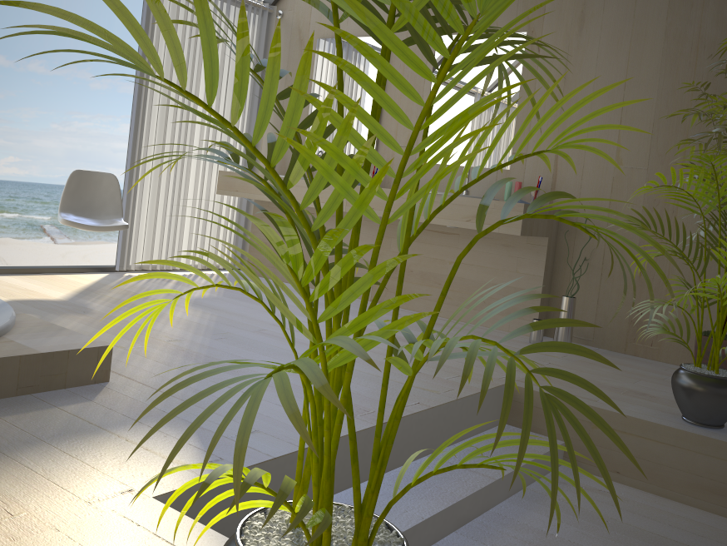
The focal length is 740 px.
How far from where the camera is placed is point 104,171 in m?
14.8

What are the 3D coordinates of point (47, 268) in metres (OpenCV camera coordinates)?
(-1.97, -0.03, 4.60)

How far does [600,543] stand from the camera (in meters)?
2.35

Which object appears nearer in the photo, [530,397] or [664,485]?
[530,397]

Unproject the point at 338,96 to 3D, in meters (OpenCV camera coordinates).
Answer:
(-0.03, -0.19, 0.79)

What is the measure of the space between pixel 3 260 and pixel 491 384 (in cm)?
1324

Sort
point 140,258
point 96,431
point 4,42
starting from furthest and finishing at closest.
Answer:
1. point 4,42
2. point 140,258
3. point 96,431

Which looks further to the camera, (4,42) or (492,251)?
(4,42)

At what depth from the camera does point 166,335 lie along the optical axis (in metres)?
3.29

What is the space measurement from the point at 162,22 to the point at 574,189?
390 cm

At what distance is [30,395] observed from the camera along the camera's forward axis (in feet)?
7.42

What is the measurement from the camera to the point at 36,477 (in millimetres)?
1704

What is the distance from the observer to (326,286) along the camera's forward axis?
0.83 metres

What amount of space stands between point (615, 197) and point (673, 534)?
7.20 feet

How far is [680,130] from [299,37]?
2942 millimetres

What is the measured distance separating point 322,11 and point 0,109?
14.5 meters

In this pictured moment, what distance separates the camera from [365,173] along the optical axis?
34.1 inches

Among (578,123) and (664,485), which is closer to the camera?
(578,123)

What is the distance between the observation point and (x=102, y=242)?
15056mm

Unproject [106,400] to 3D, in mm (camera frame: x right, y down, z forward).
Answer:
(-789, 391, 2300)

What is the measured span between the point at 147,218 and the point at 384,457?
4.37 m

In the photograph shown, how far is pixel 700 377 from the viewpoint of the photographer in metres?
2.77

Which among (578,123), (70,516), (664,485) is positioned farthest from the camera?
(664,485)
